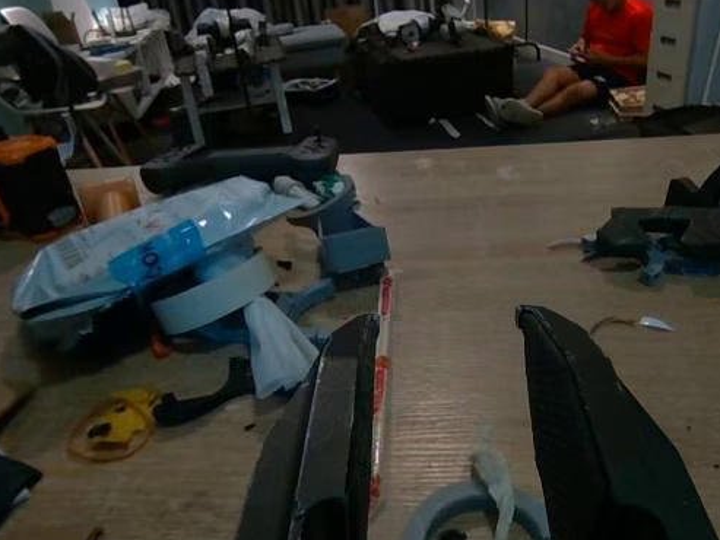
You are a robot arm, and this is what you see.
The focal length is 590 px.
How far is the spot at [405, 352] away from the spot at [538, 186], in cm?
It's about 25.7 centimeters.
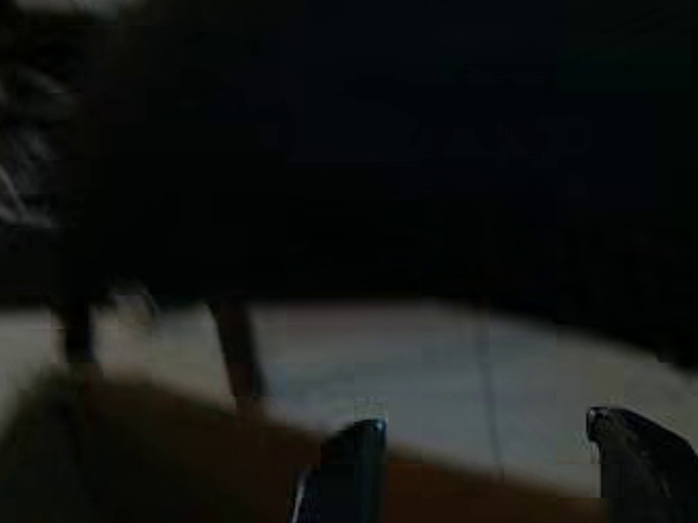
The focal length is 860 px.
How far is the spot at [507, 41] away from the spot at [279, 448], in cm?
It's about 21.7 centimeters.
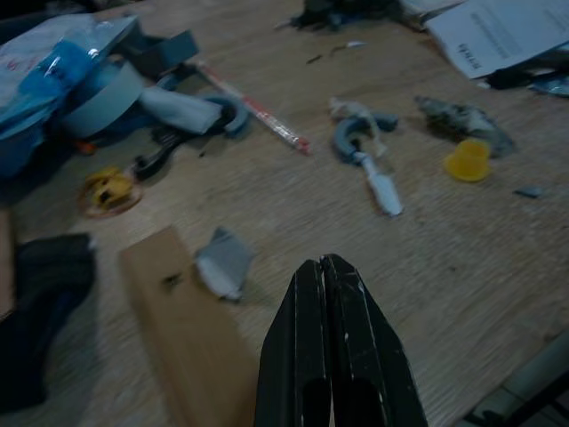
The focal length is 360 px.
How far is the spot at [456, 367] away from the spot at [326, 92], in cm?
It's about 26.1 centimeters.
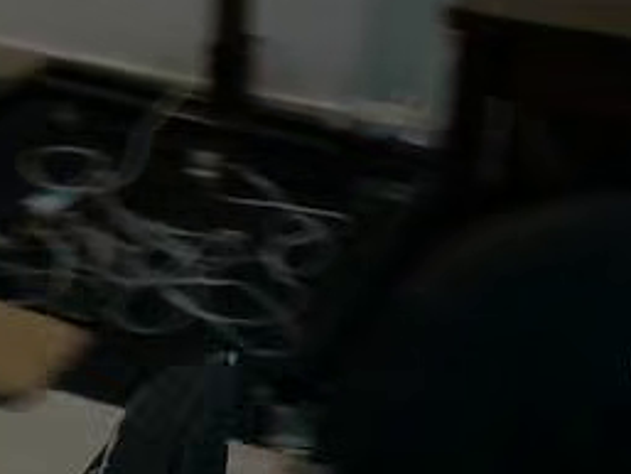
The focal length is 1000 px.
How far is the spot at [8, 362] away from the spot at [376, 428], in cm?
It's about 20.2 centimeters.
